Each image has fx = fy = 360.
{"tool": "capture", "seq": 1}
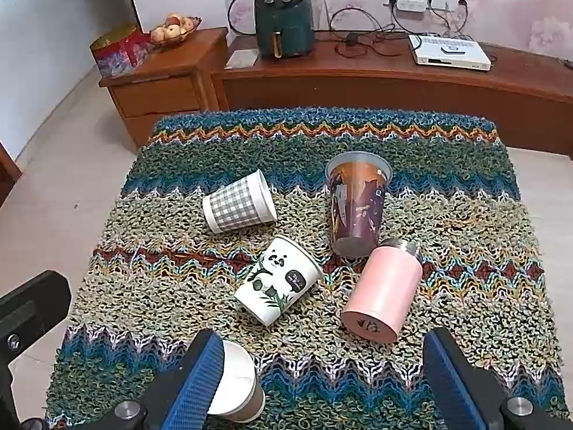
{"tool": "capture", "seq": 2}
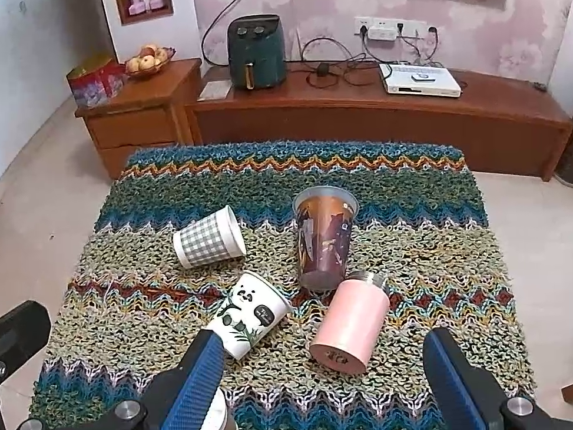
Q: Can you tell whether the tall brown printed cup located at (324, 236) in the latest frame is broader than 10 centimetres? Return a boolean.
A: false
